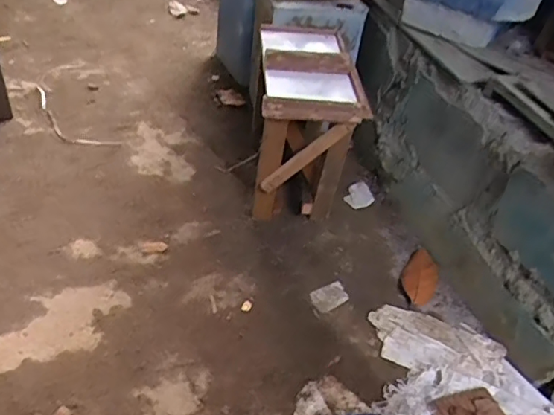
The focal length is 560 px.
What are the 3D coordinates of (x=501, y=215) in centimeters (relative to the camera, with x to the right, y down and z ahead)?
(40.0, 1.4, 100.1)

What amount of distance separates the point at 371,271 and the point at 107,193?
595 millimetres

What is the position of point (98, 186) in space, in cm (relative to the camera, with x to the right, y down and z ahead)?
(-39.4, -4.7, 124.1)

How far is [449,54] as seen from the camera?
3.655 ft

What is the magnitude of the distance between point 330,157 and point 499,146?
31.2 centimetres

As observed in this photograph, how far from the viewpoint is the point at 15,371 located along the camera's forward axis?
90.3 centimetres

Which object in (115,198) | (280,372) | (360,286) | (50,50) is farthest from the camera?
(50,50)

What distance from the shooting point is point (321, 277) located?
1.10 metres

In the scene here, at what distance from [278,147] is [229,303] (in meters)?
0.31

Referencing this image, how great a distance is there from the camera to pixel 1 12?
179.1cm

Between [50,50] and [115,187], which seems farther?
[50,50]

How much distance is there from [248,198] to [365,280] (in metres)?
0.31

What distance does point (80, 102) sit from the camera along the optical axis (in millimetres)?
1493

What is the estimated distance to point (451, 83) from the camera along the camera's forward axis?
105.7 centimetres

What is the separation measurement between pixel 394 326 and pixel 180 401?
0.41m

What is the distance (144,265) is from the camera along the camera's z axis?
1.09 meters

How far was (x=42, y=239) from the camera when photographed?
110.7cm

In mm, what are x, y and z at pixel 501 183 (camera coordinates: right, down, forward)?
(400, -43, 1001)

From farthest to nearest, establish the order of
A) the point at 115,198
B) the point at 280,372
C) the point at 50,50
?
1. the point at 50,50
2. the point at 115,198
3. the point at 280,372

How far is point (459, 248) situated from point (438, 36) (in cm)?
42.2

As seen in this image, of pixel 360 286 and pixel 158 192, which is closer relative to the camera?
pixel 360 286

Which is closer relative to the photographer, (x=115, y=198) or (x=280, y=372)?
(x=280, y=372)

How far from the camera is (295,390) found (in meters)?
0.94
